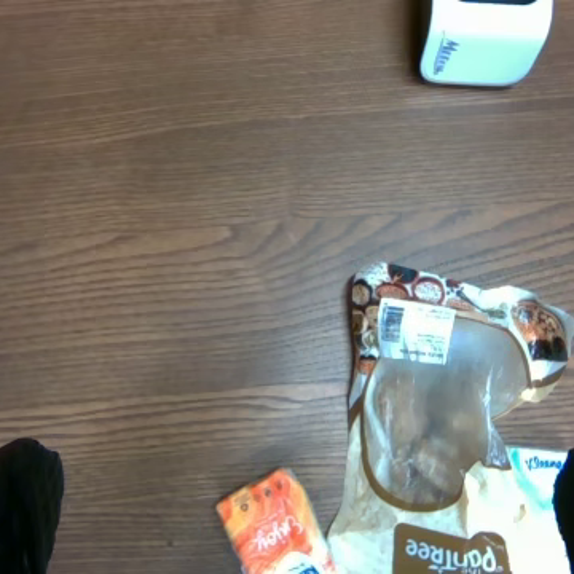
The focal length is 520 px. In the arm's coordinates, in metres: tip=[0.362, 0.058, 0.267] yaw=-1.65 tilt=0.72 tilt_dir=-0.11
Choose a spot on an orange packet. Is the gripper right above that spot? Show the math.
Orange packet: pixel (265, 512)
Spot straight below the gripper: (288, 440)
Gap right in the picture ≈ -0.015 m
Gap up in the picture ≈ -0.043 m
Picture right, in the arm's axes = (cos(yaw), sin(yaw)) = (cos(-1.65), sin(-1.65)) = (-0.079, -0.997)
Picture up, in the arm's axes = (-sin(yaw), cos(yaw)) = (0.997, -0.079)
Move = gap right × picture right + gap up × picture up = -0.015 × (-0.079, -0.997) + (-0.043) × (0.997, -0.079) = (-0.042, 0.018) m
Goal = tip + move = (0.362, 0.058) + (-0.042, 0.018) = (0.320, 0.076) m
Length of the move = √((-0.042)² + 0.018²) = 0.046 m
Lined up (within 0.02 m)? 0.046 ≥ 0.02, so no
